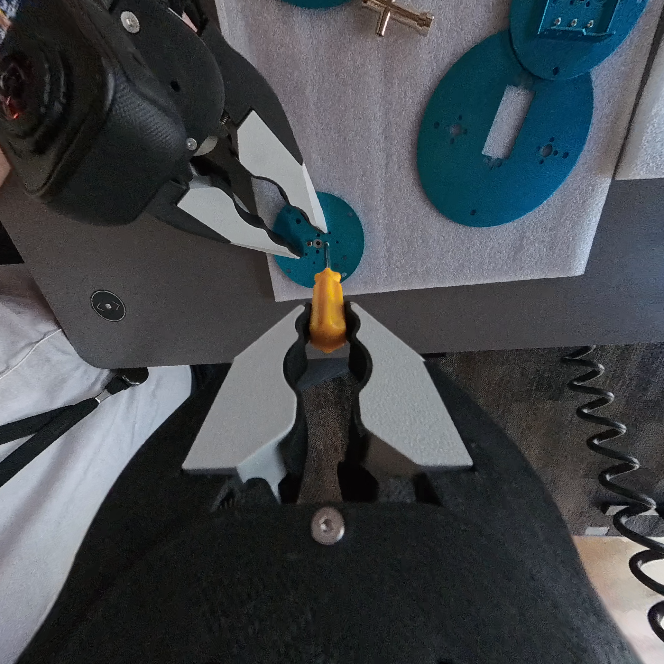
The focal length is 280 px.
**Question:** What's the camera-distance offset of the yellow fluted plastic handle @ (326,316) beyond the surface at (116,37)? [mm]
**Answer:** 50 millimeters

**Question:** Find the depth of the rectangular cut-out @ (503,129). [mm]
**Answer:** 204 millimeters

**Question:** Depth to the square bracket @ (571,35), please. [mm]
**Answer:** 174 millimeters

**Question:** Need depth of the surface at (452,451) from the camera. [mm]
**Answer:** 67 millimeters

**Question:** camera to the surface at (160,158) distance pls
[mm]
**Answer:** 75 millimeters

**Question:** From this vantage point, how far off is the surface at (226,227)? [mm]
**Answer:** 185 millimeters

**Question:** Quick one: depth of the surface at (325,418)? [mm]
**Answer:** 1289 millimeters

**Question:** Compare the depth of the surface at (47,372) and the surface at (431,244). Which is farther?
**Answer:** the surface at (47,372)

